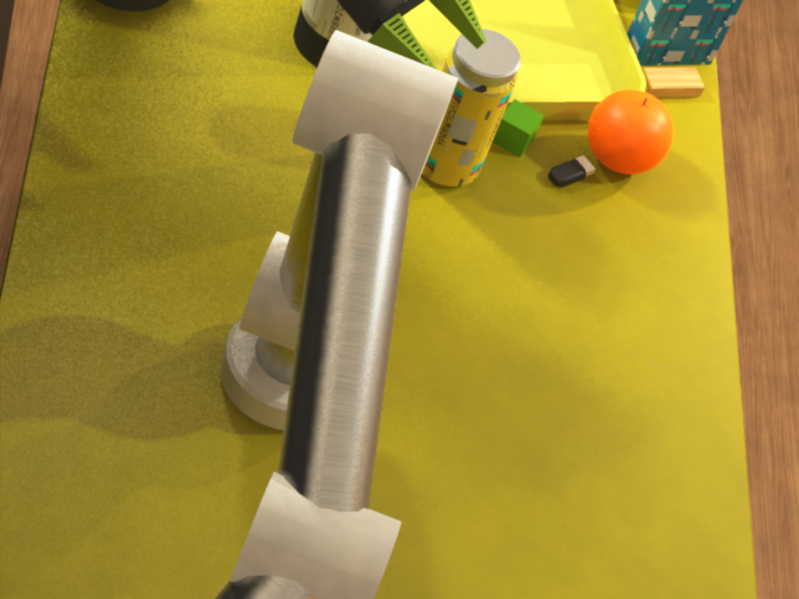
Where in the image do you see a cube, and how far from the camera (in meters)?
(517, 128), 2.107 meters

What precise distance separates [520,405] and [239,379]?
0.260 m

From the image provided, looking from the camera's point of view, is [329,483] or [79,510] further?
[79,510]

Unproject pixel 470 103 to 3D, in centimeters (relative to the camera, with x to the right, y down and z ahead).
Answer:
(6.4, -17.7, 199.0)

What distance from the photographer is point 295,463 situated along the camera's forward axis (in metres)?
1.506

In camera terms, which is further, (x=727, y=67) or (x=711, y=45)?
(x=727, y=67)

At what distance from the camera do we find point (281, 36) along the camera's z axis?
215.4cm

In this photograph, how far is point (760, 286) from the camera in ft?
10.230

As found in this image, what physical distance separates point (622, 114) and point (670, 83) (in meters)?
0.149

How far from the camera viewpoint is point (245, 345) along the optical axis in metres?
1.858

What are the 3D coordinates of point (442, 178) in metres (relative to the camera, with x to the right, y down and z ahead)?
(0.041, -0.114, 2.066)

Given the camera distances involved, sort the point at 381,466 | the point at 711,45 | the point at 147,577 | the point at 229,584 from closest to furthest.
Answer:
1. the point at 229,584
2. the point at 147,577
3. the point at 381,466
4. the point at 711,45

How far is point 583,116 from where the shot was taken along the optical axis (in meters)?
2.182

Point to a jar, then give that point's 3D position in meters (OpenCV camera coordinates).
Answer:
(473, 107), at (0.067, -0.174, 1.993)

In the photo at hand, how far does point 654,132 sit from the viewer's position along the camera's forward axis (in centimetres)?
209.9

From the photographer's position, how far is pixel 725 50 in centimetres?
342.1

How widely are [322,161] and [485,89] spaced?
440mm

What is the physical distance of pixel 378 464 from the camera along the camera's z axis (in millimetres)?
1859

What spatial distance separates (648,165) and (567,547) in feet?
1.440
